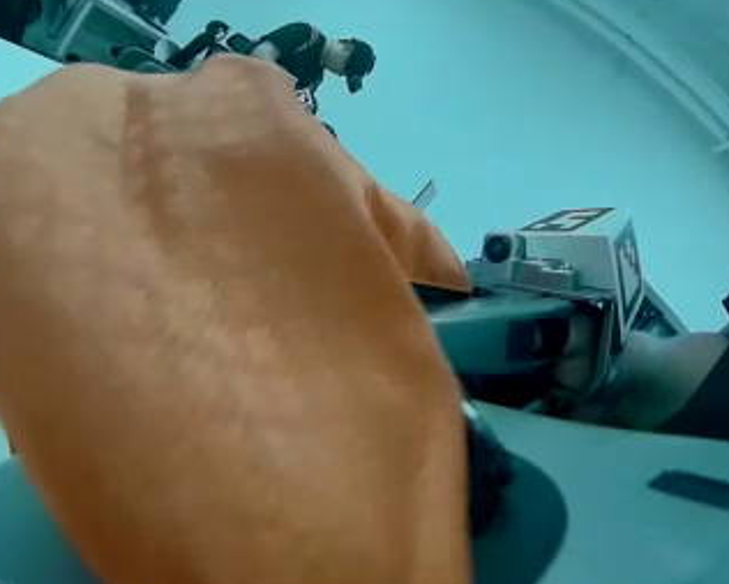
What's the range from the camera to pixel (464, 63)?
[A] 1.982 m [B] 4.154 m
[A]
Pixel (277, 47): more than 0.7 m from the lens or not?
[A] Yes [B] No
[A]
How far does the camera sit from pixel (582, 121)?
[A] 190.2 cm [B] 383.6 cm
[A]
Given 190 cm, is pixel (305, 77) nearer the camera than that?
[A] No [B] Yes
[B]
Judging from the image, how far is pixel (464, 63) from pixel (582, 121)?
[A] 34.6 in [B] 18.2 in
[A]
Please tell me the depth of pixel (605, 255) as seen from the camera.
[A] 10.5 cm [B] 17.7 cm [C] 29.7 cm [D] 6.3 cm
[B]
